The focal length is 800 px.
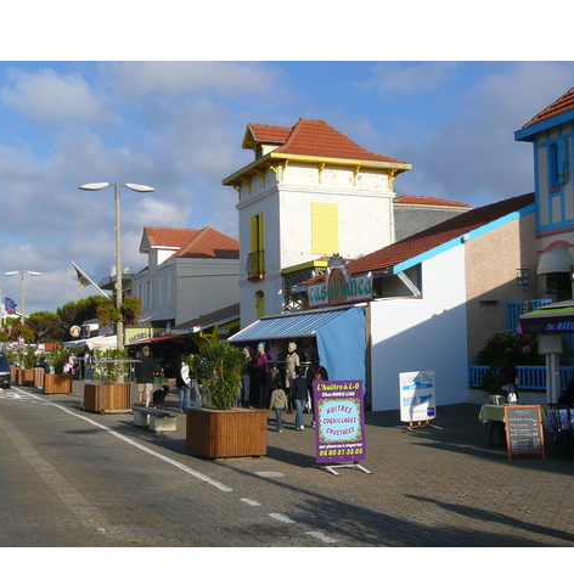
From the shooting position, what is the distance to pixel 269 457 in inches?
524

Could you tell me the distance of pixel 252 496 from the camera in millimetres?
9762

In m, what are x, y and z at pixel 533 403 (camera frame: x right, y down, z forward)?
(5.68, 2.68, 18.40)

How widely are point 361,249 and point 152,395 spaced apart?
12.3 meters

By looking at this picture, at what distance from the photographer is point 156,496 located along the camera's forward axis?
964 centimetres

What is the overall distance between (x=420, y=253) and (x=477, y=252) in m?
1.60

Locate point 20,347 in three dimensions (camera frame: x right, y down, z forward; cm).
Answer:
(-1571, 354, 4654)

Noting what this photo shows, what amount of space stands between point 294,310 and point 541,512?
18.9 meters

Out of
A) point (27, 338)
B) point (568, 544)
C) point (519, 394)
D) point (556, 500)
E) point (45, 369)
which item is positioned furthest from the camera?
point (27, 338)

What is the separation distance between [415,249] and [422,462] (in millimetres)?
11273

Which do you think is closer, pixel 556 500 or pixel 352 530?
pixel 352 530

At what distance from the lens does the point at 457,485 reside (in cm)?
1065

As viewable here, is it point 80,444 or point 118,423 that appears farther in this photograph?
point 118,423

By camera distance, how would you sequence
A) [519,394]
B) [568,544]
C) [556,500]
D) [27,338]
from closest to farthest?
[568,544], [556,500], [519,394], [27,338]

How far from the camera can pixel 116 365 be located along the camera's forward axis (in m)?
21.7

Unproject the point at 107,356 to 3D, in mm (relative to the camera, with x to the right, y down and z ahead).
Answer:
(-5412, 2109, 23896)

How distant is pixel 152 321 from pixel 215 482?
123 ft

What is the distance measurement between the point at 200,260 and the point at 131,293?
35.9ft

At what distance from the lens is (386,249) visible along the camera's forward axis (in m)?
27.7

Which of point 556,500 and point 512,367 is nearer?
point 556,500

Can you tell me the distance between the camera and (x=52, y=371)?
34030 mm

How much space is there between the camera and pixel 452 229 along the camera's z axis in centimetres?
2532

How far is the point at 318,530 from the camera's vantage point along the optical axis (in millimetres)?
7928
